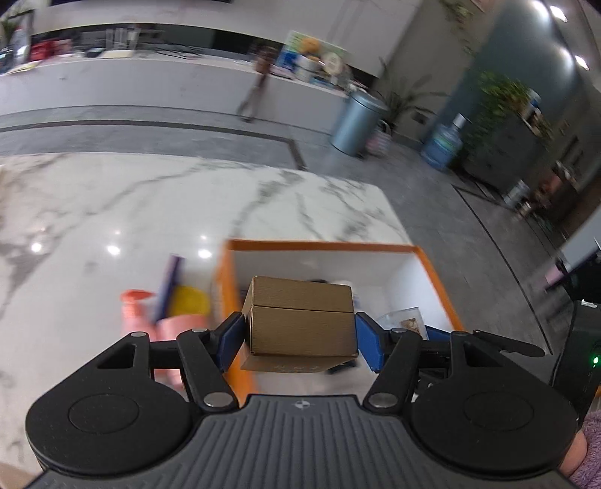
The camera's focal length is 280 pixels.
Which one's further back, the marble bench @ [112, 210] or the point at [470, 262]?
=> point at [470, 262]
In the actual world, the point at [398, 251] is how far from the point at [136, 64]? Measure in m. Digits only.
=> 1.550
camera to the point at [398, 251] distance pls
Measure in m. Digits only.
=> 0.383
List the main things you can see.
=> Gripper, brown cardboard box, open white box, marble-patterned table, pink and yellow items, bin, blue water bottle, plants, white counter
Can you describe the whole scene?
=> A black gripper with blue pads is holding a small brown box above an open white container with orange edges, which sits on a white marble-patterned table beside some pink and yellow items. Behind the table is a grey floor with dark lines, along with a bin, a large blue water bottle, some plants and a long white counter with assorted things on it.
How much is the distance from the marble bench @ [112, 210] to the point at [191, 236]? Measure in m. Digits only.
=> 0.140
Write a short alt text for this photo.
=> A gripper holds a small brown cardboard box over an open white box with orange edges on a marble-patterned table.
